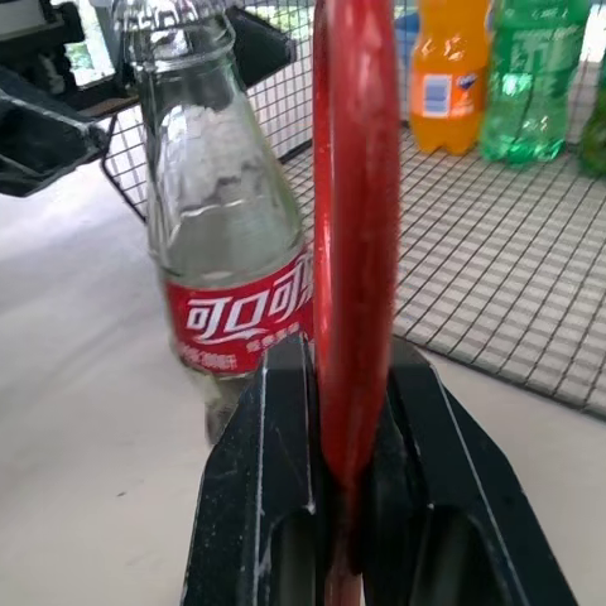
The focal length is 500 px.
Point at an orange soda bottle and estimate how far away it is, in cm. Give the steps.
Position in the image: (452, 51)
Edge pixels: (412, 74), (487, 78)
Span in the image = sqrt((487 - 412)**2 + (78 - 74)**2) = 75 px
True span ~ 5.4 cm
Depth = focal length * true span / span in the image = 500 * 5.4 / 75 = 36.0 cm
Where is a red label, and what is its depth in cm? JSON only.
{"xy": [225, 327], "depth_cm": 15.0}
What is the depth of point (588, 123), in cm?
33.8
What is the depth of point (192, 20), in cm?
11.9
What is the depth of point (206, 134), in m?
0.13
